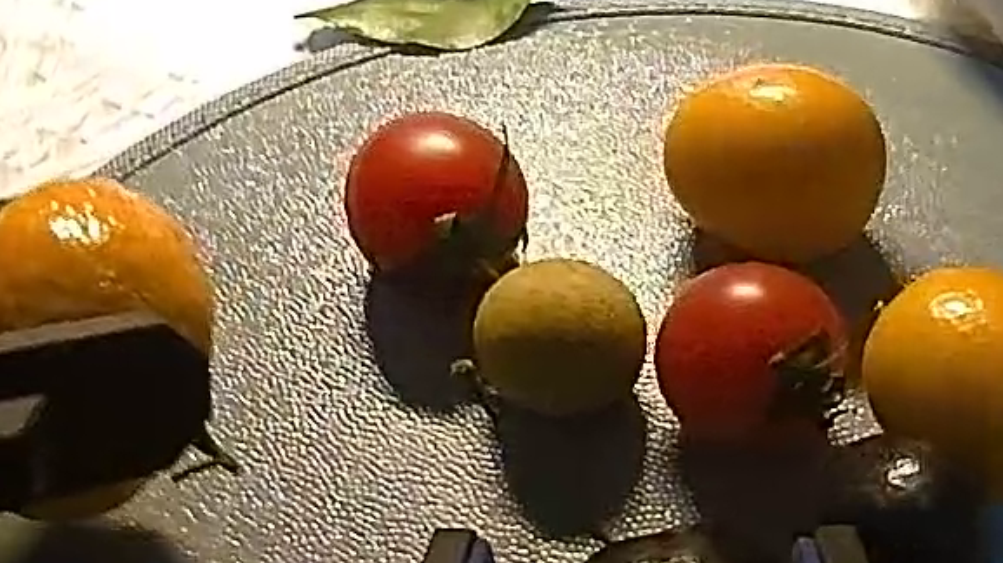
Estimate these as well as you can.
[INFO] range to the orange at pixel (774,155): 6.5 in
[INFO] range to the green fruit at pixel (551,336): 5.9 in
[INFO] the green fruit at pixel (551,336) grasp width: 1.0 in
